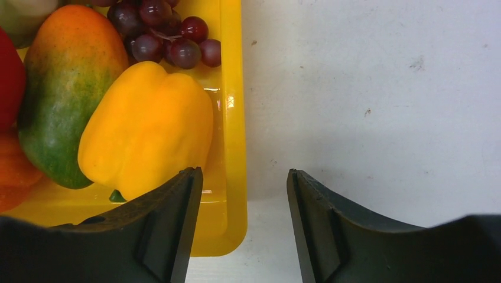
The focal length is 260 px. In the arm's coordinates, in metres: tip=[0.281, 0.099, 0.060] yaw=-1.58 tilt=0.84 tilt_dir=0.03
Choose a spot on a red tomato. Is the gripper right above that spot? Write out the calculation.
Red tomato: pixel (13, 73)
Spot straight below the gripper: (243, 172)
Offset right in the picture ≈ -0.121 m
Offset up in the picture ≈ 0.054 m
Picture right, in the arm's axes = (cos(yaw), sin(yaw)) = (cos(-1.58), sin(-1.58)) = (-0.009, -1.000)
Picture up, in the arm's axes = (-sin(yaw), cos(yaw)) = (1.000, -0.009)
Move = offset right × picture right + offset up × picture up = -0.121 × (-0.009, -1.000) + 0.054 × (1.000, -0.009) = (0.055, 0.121) m
Target = tip + move = (0.281, 0.099) + (0.055, 0.121) = (0.336, 0.220) m
Distance to move = √(0.055² + 0.121²) = 0.133 m
Lined up (within 0.02 m)? 0.133 ≥ 0.02, so no
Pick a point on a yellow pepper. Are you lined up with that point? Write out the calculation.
Yellow pepper: pixel (146, 135)
Spot straight below the gripper: (243, 172)
Offset right in the picture ≈ -0.053 m
Offset up in the picture ≈ 0.022 m
Picture right, in the arm's axes = (cos(yaw), sin(yaw)) = (cos(-1.58), sin(-1.58)) = (-0.009, -1.000)
Picture up, in the arm's axes = (-sin(yaw), cos(yaw)) = (1.000, -0.009)
Move = offset right × picture right + offset up × picture up = -0.053 × (-0.009, -1.000) + 0.022 × (1.000, -0.009) = (0.022, 0.053) m
Target = tip + move = (0.281, 0.099) + (0.022, 0.053) = (0.303, 0.152) m
Distance to move = √(0.022² + 0.053²) = 0.057 m
Lined up (within 0.02 m)? 0.057 ≥ 0.02, so no
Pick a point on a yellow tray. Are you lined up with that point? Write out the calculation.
Yellow tray: pixel (56, 206)
Spot straight below the gripper: (243, 172)
Offset right in the picture ≈ -0.153 m
Offset up in the picture ≈ -0.035 m
Picture right, in the arm's axes = (cos(yaw), sin(yaw)) = (cos(-1.58), sin(-1.58)) = (-0.009, -1.000)
Picture up, in the arm's axes = (-sin(yaw), cos(yaw)) = (1.000, -0.009)
Move = offset right × picture right + offset up × picture up = -0.153 × (-0.009, -1.000) + (-0.035) × (1.000, -0.009) = (-0.034, 0.153) m
Target = tip + move = (0.281, 0.099) + (-0.034, 0.153) = (0.247, 0.252) m
Distance to move = √((-0.034)² + 0.153²) = 0.157 m
Lined up (within 0.02 m)? 0.157 ≥ 0.02, so no
